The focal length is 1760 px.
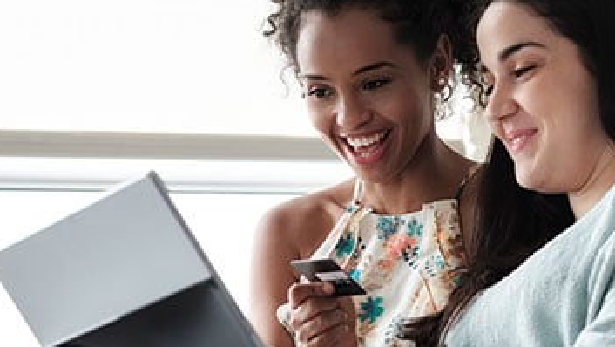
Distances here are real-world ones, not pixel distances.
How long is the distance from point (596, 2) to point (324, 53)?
23.0 inches

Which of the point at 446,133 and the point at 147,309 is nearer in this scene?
the point at 147,309

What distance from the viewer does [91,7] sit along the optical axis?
382 cm

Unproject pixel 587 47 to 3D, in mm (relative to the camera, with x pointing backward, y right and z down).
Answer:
(-2214, 351, -157)

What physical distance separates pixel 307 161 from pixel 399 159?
1123 mm

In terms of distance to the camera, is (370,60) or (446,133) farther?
(446,133)

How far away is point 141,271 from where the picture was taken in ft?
5.58

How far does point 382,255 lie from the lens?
2632 millimetres

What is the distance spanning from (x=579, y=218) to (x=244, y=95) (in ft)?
5.64

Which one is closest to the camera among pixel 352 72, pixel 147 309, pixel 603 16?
pixel 147 309

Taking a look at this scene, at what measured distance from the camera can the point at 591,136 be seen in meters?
2.20

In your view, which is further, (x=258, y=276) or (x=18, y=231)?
(x=18, y=231)

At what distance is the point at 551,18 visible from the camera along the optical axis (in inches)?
88.3

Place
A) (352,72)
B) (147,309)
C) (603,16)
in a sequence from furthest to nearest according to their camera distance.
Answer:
(352,72) → (603,16) → (147,309)

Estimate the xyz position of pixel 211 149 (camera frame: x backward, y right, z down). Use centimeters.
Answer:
(-374, -20, -5)

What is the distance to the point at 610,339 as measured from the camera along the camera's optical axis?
5.99 feet

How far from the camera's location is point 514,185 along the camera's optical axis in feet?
8.07

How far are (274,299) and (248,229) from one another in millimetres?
1111

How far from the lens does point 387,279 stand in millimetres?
2596

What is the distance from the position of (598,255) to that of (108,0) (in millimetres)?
2057

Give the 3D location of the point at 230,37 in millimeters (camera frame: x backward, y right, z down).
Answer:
(-3891, -169, -300)

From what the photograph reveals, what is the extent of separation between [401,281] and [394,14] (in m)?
0.43

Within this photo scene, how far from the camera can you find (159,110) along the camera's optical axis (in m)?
3.81
